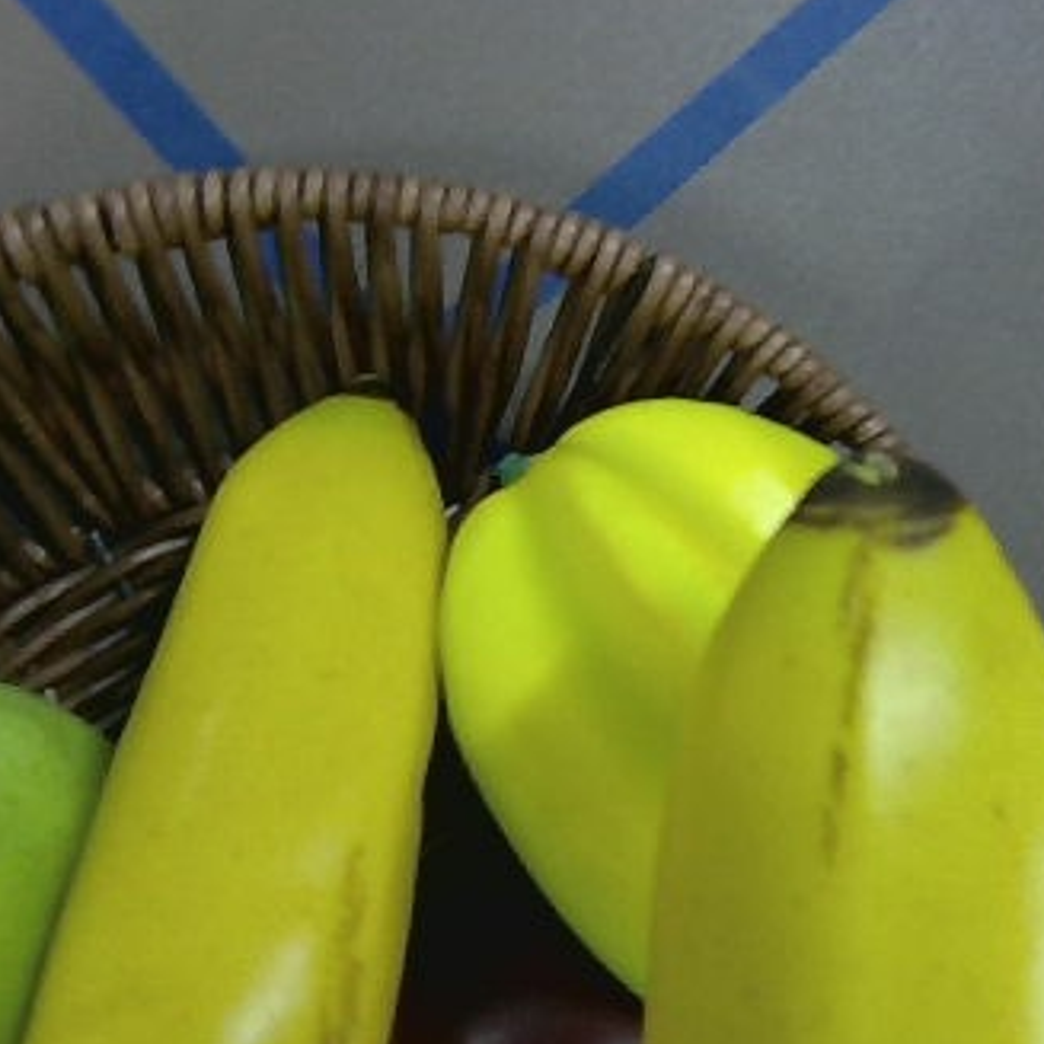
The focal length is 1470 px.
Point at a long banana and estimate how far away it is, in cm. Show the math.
Pixel: (205, 1039)
Endpoints: (92, 834), (406, 917)
Apparent span = √((406 - 92)² + (917 - 834)²) = 325 px
Real span ≈ 3.7 cm
Distance from the camera = focal length · real span / apparent span = 1470 · 3.7 / 325 = 16.7 cm
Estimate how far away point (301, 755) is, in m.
0.171
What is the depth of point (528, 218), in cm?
22.8
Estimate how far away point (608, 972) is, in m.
0.207
